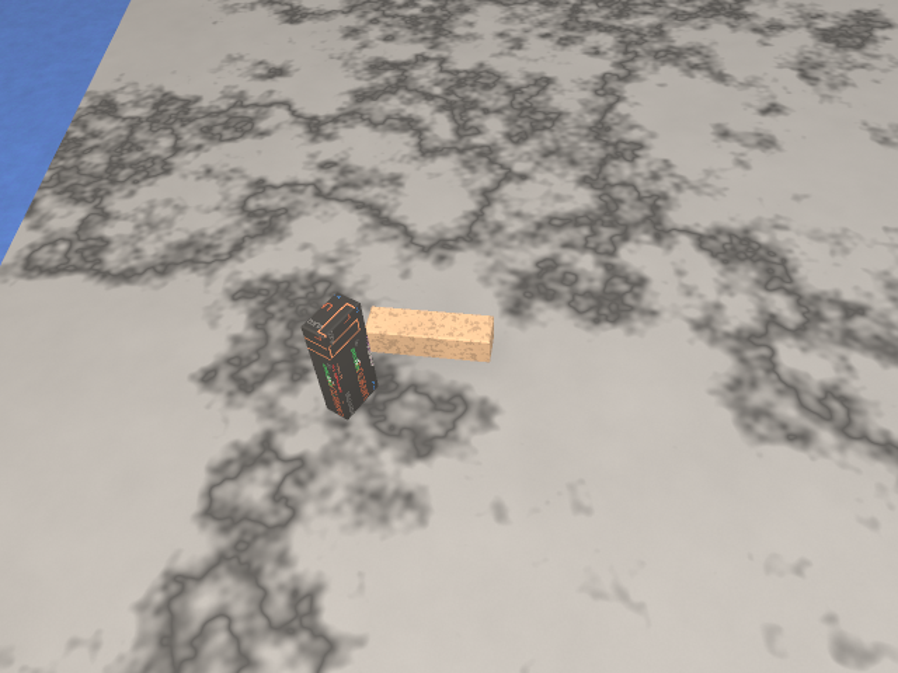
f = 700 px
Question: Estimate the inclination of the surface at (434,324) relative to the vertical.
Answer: 90°.

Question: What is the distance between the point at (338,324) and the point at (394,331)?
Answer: 5.8 cm.

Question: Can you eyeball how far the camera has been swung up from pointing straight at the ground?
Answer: 41°.

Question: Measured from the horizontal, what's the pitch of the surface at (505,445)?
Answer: 0°.

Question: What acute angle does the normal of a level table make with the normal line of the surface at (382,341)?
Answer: 89°.

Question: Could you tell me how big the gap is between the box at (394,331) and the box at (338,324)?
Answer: 1.6 cm.

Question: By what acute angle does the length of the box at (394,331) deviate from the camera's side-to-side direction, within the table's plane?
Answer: 9°.

